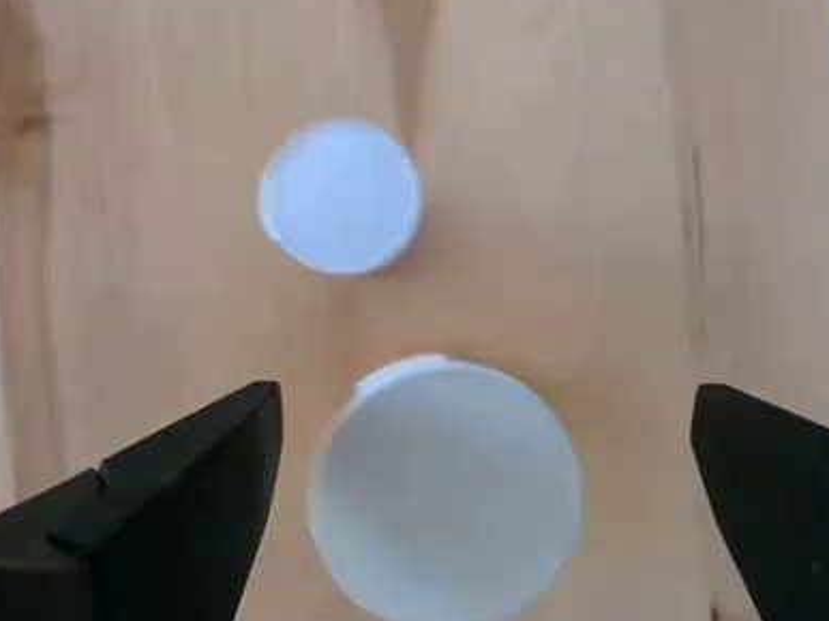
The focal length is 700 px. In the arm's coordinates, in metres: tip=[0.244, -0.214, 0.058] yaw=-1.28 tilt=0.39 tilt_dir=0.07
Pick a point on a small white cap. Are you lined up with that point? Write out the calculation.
Small white cap: pixel (339, 195)
Spot straight below the gripper: (487, 405)
Gap right in the picture ≈ -0.026 m
Gap up in the picture ≈ 0.037 m
Picture right, in the arm's axes = (cos(yaw), sin(yaw)) = (cos(-1.28), sin(-1.28)) = (0.287, -0.958)
Picture up, in the arm's axes = (-sin(yaw), cos(yaw)) = (0.958, 0.287)
Move = gap right * picture right + gap up * picture up = -0.026 * (0.287, -0.958) + 0.037 * (0.958, 0.287) = (0.028, 0.036) m
Target = tip + move = (0.244, -0.214) + (0.028, 0.036) = (0.272, -0.178) m
Length of the move = sqrt(0.028^2 + 0.036^2) = 0.046 m
Lined up (within 0.02 m)? 0.046 >= 0.02, so no
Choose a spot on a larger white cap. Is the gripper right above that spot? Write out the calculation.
Larger white cap: pixel (446, 489)
Spot straight below the gripper: (487, 405)
Gap right in the picture ≈ -0.007 m
Gap up in the picture ≈ -0.014 m
Picture right, in the arm's axes = (cos(yaw), sin(yaw)) = (cos(-1.28), sin(-1.28)) = (0.287, -0.958)
Picture up, in the arm's axes = (-sin(yaw), cos(yaw)) = (0.958, 0.287)
Move = gap right * picture right + gap up * picture up = -0.007 * (0.287, -0.958) + (-0.014) * (0.958, 0.287) = (-0.015, 0.003) m
Target = tip + move = (0.244, -0.214) + (-0.015, 0.003) = (0.229, -0.211) m
Length of the move = sqrt((-0.015)^2 + 0.003^2) = 0.015 m
Lined up (within 0.02 m)? 0.015 < 0.02, so yes
